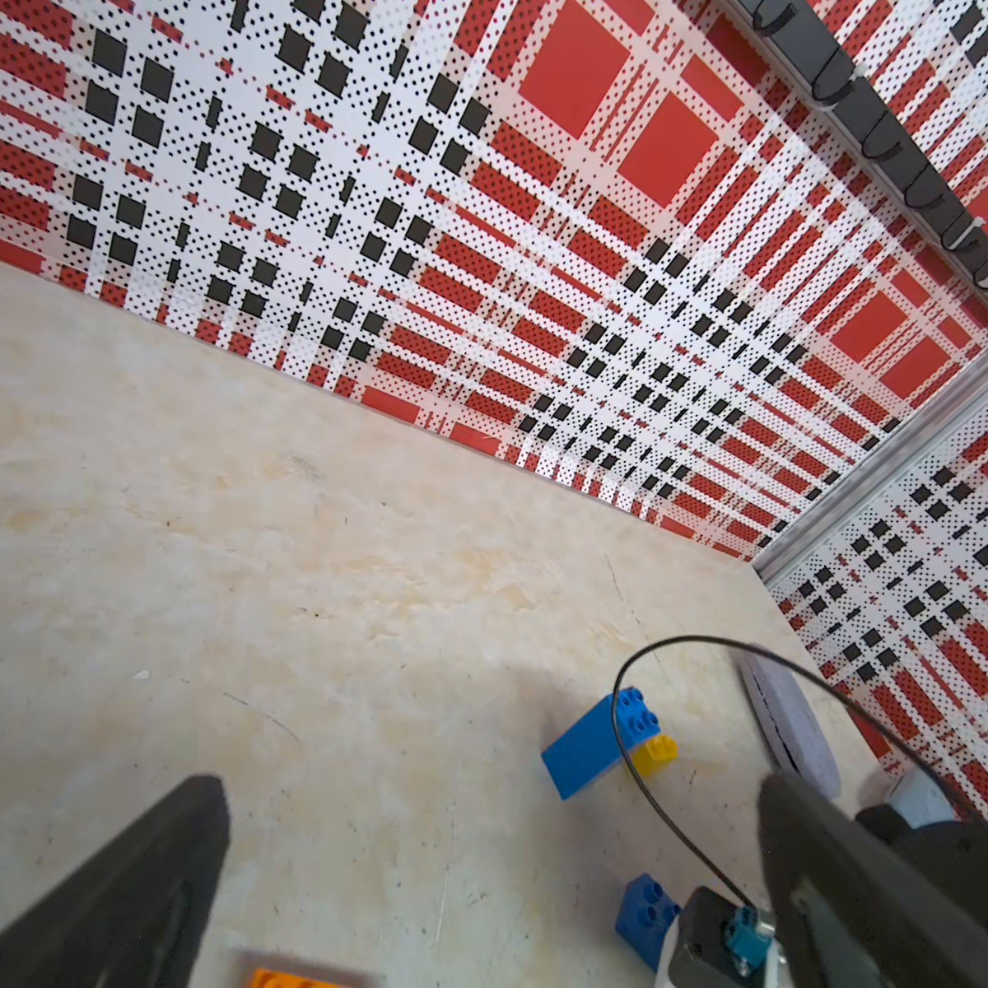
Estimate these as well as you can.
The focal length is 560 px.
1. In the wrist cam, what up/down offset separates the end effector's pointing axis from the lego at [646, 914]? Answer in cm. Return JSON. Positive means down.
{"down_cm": 27.1}
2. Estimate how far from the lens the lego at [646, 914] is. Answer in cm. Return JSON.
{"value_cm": 32.8}
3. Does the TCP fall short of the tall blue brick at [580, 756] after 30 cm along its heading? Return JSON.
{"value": false}
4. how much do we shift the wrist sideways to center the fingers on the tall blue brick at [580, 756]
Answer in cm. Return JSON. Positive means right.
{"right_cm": 6.2}
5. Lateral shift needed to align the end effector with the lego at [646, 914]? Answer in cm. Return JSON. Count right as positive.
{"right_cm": 9.4}
